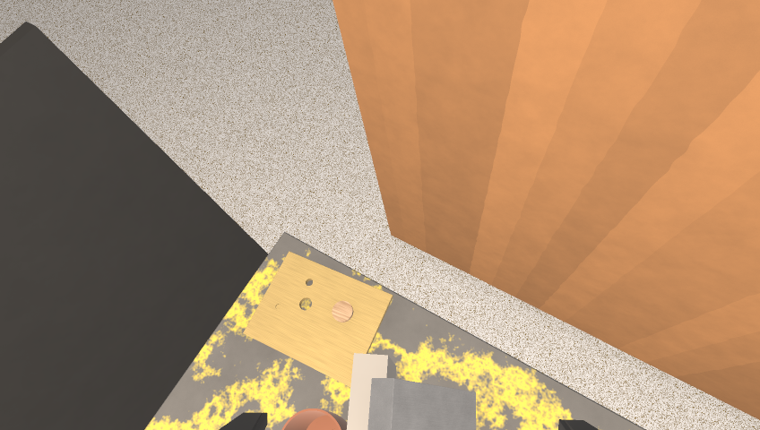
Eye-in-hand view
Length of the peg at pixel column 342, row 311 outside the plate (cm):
0.7 centimetres
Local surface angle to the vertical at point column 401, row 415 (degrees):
35°
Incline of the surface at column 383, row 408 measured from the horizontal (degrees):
35°
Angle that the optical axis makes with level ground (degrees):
64°
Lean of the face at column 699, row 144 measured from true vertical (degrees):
0°
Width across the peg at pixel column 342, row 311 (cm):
3.2 centimetres
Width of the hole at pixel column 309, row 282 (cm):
1.2 centimetres
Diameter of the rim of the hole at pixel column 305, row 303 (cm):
2.0 centimetres
